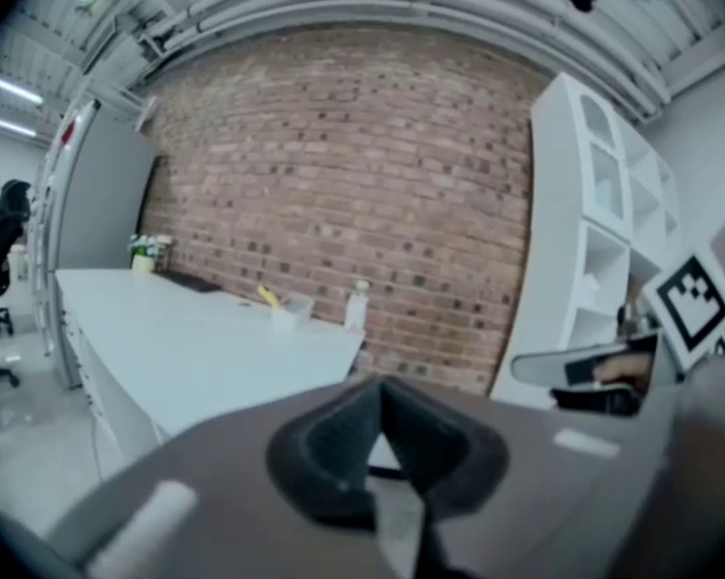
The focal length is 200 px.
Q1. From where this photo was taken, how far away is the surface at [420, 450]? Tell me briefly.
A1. Depth: 73 millimeters.

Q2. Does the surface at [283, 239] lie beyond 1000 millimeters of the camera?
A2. nope

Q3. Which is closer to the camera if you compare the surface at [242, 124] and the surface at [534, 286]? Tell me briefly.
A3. Should be the surface at [534, 286].

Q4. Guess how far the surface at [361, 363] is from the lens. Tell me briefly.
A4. That's 783 millimeters.

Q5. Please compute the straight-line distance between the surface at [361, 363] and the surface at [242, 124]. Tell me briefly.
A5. It's about 1291 millimeters.

